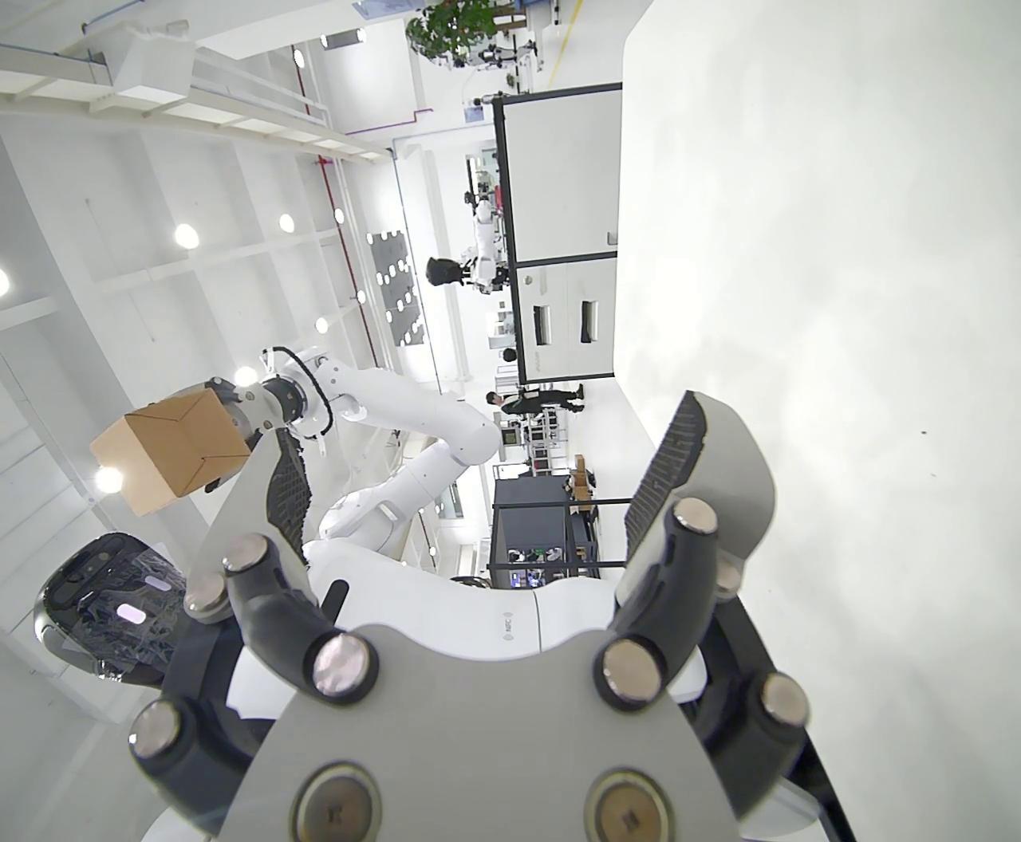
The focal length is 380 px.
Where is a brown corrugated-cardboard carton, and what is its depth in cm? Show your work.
Location: (168, 448)
Endpoints: (147, 407), (192, 491)
Apparent size = √((192 − 147)² + (491 − 407)²) = 95 px
Actual size ≈ 8.1 cm
Distance = focal length × actual size / apparent size = 380 × 8.1 / 95 = 32.4 cm
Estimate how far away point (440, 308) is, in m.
6.902
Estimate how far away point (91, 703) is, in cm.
272.3
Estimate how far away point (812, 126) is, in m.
0.223
